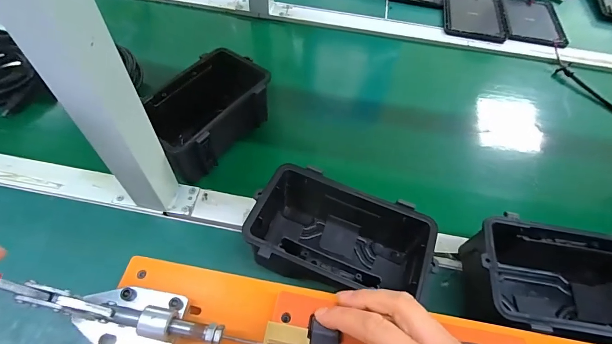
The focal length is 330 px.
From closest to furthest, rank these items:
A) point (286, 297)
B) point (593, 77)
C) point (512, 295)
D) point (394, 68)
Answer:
point (286, 297) → point (512, 295) → point (593, 77) → point (394, 68)

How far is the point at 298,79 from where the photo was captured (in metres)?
1.611

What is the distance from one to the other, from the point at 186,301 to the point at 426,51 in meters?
1.474

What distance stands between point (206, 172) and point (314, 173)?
0.160 m

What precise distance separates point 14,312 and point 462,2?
0.865 meters

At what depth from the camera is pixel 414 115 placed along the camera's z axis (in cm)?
160.6

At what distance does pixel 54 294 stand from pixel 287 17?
597 mm

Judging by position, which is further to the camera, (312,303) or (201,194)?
(201,194)

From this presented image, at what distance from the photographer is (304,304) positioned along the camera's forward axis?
0.260 meters

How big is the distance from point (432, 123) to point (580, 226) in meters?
1.066

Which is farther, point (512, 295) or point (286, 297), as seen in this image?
point (512, 295)

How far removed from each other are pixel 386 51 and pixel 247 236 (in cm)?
136.3

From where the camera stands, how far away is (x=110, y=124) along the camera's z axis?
0.915 feet

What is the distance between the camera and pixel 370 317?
215mm

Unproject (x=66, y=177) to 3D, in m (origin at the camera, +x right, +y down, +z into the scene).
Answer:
(-0.306, 0.007, 0.425)

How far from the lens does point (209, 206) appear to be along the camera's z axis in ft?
1.366

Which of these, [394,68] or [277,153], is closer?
[277,153]

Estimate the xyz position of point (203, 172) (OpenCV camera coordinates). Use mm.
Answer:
(-134, 0, 434)

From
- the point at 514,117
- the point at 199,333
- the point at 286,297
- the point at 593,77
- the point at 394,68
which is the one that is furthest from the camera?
the point at 394,68

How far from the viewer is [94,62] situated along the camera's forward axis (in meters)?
0.241

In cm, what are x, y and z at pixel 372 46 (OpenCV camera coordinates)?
(28.7, -54.3, 144.3)

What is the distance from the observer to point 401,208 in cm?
34.6

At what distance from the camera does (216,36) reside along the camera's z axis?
85.2 centimetres
